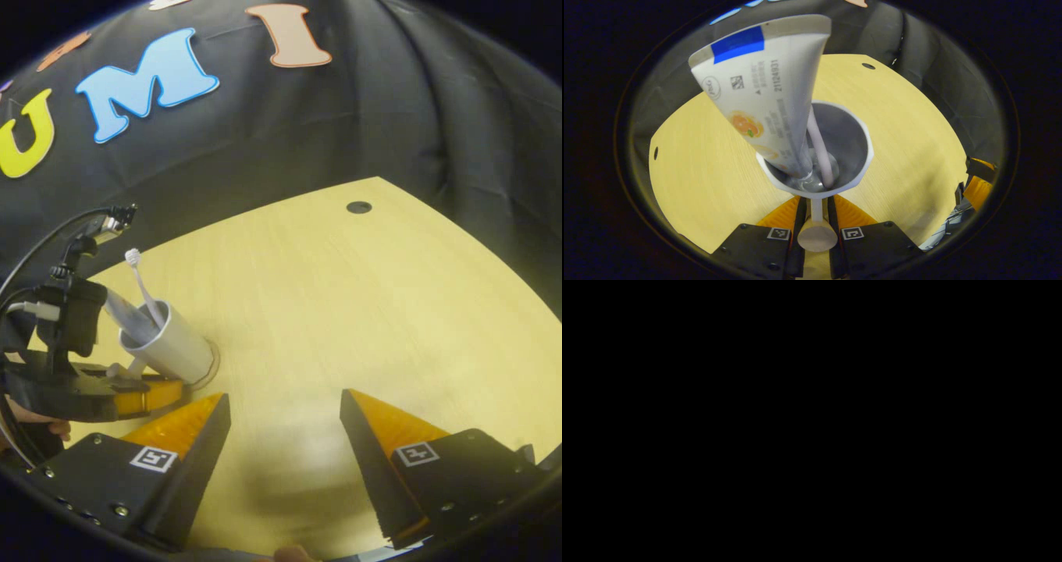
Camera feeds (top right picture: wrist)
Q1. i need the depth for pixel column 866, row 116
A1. 21.4 centimeters

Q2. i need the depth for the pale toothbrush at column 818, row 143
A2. 9.6 centimeters

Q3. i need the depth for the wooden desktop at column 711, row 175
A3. 15.2 centimeters

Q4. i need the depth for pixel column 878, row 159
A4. 17.9 centimeters

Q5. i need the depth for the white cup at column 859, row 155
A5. 9.5 centimeters

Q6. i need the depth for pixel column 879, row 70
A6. 30.8 centimeters

